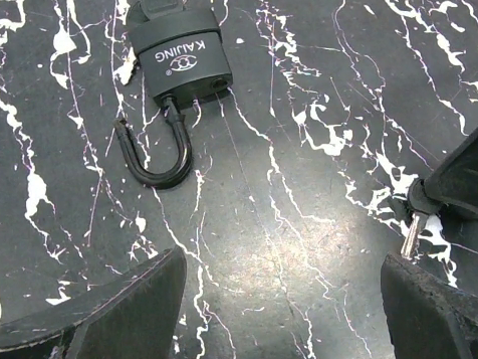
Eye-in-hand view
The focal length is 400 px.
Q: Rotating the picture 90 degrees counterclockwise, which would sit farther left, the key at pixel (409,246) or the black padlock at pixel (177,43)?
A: The black padlock
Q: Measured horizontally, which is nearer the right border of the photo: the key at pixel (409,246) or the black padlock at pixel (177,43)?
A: The key
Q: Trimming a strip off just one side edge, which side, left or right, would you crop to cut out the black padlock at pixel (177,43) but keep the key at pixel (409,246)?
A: Left
